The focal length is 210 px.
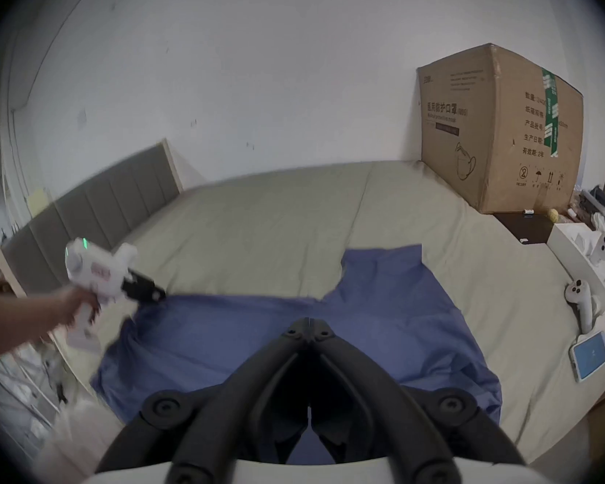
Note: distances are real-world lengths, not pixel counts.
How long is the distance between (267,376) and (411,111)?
3.863ft

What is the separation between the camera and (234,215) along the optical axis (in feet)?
2.309

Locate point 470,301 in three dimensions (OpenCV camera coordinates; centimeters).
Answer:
(28.5, 10.5, 26.8)

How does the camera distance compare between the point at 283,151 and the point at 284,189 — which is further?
the point at 283,151

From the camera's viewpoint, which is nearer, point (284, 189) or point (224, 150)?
point (284, 189)

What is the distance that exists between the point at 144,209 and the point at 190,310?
0.932 m

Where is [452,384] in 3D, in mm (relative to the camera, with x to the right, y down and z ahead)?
(187, 184, 176)

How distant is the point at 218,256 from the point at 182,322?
20.5 centimetres

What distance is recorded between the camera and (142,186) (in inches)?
36.29

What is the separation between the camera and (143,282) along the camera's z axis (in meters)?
0.336

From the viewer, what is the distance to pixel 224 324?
33.2 cm

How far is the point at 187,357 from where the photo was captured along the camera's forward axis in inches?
11.01

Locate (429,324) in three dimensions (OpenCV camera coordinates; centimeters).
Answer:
(19.0, 12.6, 25.9)

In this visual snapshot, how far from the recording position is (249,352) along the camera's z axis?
28.2 centimetres

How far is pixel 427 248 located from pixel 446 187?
0.409 m

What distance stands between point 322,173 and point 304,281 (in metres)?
0.667

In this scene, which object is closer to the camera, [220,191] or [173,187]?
[220,191]

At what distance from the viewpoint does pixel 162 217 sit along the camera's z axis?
87.2 centimetres

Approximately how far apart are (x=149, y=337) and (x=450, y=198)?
0.888 meters

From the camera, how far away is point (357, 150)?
1.000 meters

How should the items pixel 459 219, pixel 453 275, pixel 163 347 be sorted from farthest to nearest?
1. pixel 459 219
2. pixel 453 275
3. pixel 163 347

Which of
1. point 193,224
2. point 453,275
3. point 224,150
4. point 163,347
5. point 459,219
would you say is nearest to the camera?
point 163,347

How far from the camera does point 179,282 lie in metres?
0.447
